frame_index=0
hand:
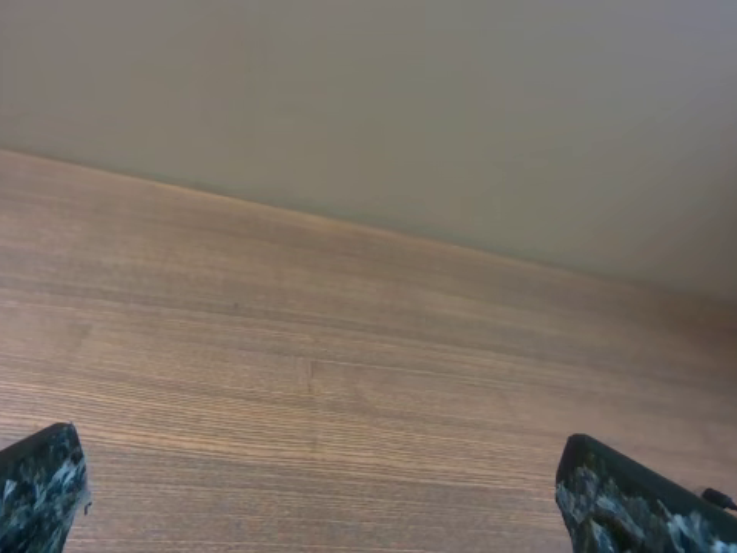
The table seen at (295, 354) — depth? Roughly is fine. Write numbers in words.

three hundred eighty-six millimetres

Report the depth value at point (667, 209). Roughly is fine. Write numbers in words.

seven hundred seventeen millimetres

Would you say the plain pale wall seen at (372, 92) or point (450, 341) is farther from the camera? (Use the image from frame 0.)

the plain pale wall seen at (372, 92)

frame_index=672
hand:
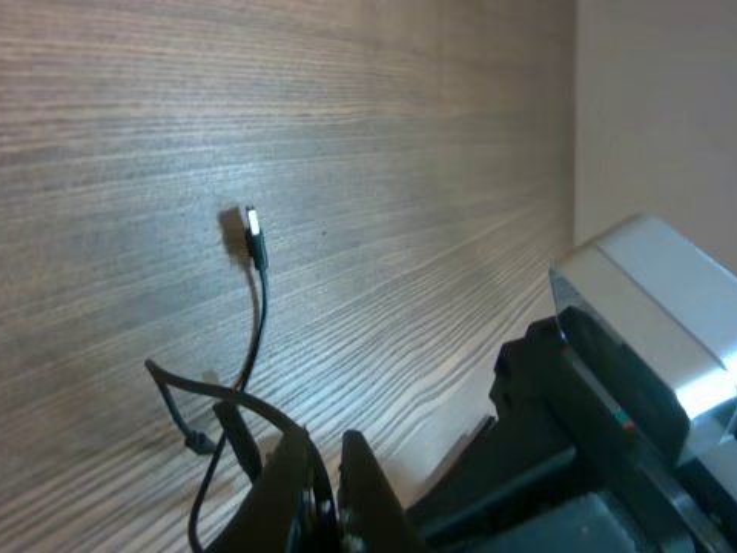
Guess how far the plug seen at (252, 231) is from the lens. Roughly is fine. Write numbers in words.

two hundred sixty-two millimetres

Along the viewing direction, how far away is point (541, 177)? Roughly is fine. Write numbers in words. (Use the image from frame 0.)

six hundred sixty millimetres

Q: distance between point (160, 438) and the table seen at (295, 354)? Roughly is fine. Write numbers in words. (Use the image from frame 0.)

one hundred twenty-seven millimetres

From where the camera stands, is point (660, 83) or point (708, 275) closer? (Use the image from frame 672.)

point (708, 275)

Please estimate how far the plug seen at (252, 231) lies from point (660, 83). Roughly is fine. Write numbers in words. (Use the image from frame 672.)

seven hundred nine millimetres

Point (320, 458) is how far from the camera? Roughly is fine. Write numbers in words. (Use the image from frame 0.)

three hundred nine millimetres

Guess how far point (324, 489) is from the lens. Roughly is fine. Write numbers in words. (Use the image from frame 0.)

two hundred ninety-one millimetres

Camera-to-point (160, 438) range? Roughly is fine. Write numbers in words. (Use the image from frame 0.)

two hundred eighty-two millimetres

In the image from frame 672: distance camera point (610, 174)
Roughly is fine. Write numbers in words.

eight hundred two millimetres

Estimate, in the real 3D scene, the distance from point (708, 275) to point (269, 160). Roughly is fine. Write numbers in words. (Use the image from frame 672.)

two hundred twenty millimetres

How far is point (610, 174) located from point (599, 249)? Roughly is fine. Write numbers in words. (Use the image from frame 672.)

seven hundred eighty-one millimetres

